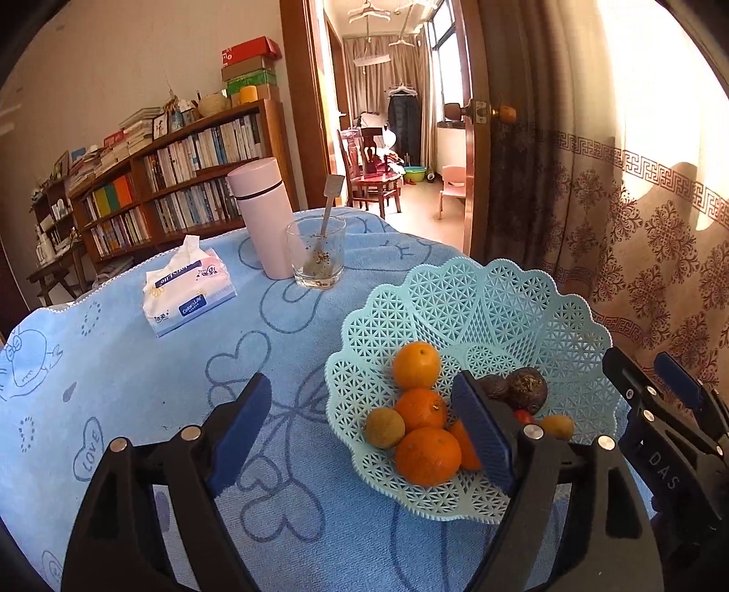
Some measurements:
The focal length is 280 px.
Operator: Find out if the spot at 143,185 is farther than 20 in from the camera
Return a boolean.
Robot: True
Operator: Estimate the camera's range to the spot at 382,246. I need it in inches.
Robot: ~16.2 in
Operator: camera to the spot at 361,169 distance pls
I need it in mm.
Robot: ~2761 mm
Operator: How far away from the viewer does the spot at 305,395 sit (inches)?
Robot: ~8.8 in
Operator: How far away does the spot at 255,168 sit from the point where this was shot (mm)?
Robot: ~281 mm
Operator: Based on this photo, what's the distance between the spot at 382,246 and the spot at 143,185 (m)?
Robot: ~1.484 m
